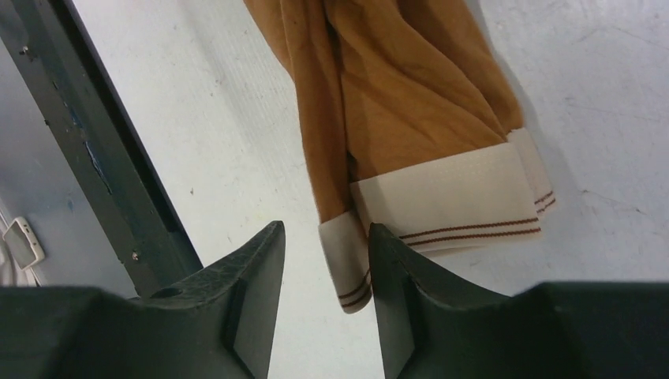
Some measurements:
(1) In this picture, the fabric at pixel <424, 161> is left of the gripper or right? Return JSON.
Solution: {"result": "right"}
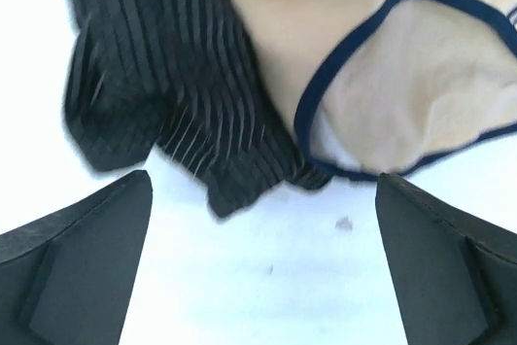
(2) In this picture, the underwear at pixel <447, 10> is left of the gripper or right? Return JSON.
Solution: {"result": "right"}
